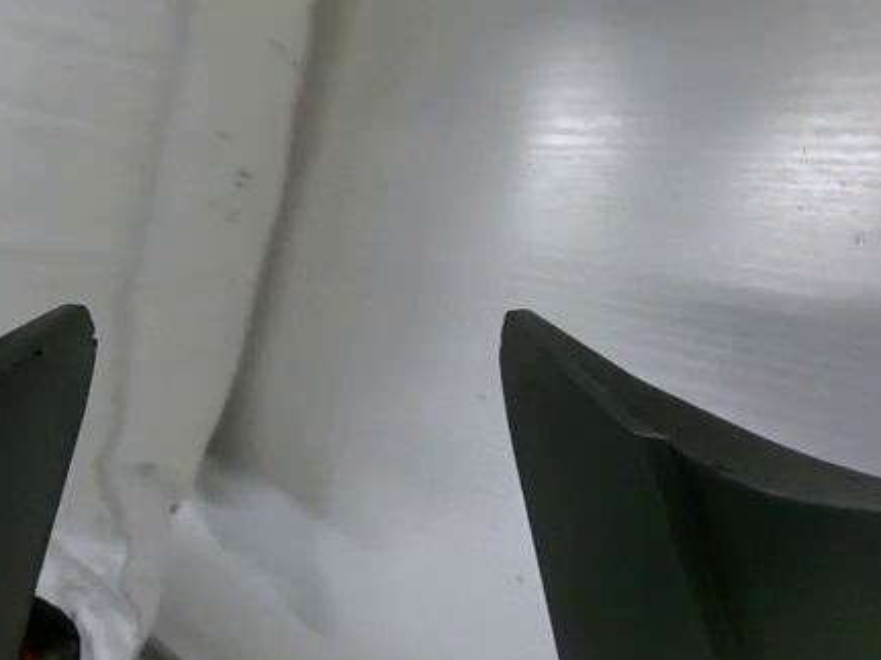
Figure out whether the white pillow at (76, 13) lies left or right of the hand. Left
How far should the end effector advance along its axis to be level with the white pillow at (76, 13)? 11.6 centimetres
